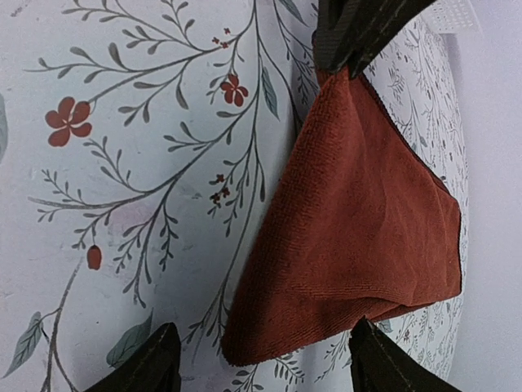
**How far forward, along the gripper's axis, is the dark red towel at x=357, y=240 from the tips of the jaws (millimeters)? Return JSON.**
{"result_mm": 62}

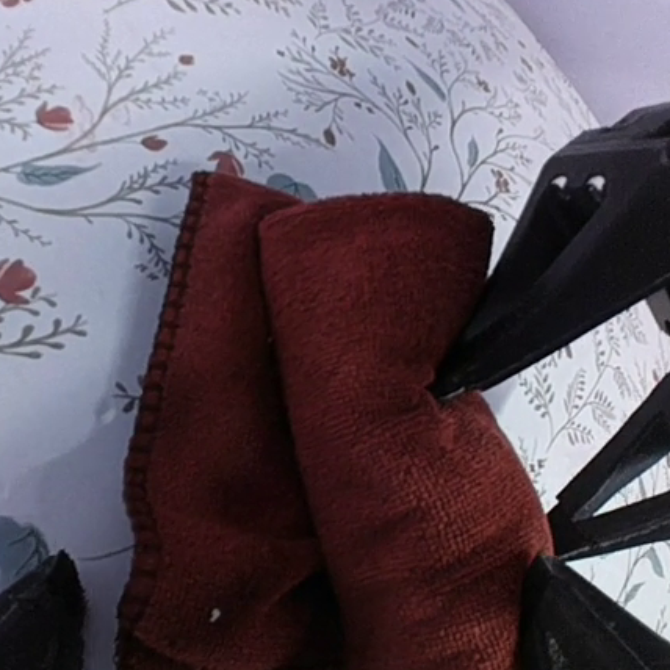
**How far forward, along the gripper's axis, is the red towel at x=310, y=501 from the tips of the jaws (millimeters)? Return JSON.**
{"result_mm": 18}

